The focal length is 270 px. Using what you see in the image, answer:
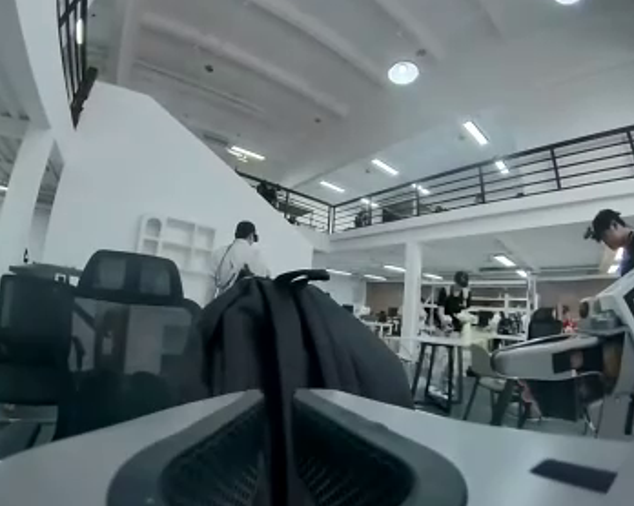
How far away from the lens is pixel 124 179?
2876 mm

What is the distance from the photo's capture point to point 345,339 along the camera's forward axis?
0.320 metres

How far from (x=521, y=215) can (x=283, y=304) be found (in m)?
4.717

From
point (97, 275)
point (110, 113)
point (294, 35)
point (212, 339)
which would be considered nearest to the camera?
point (212, 339)

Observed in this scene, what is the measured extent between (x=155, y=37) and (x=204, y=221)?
4.464 metres

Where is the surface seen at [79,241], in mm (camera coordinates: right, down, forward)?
(-2714, -152, 2464)

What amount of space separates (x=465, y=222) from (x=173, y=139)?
186.44 inches

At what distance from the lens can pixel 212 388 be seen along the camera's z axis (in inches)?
9.06

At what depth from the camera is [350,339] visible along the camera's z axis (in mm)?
325

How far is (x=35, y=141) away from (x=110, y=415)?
2655 millimetres

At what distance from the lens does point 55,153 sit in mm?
2104

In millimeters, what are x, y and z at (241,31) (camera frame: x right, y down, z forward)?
(-1352, -4452, 4495)

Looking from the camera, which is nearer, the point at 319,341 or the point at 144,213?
the point at 319,341

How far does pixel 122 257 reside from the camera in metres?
0.791

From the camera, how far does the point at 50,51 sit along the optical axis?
3.934ft

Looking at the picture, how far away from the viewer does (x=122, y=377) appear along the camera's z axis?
71.1 centimetres

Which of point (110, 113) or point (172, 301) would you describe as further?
point (110, 113)

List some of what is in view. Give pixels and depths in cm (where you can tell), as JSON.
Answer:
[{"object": "backpack", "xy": [356, 350], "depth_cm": 31.9}, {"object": "black shoulder strap", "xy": [283, 432]}]
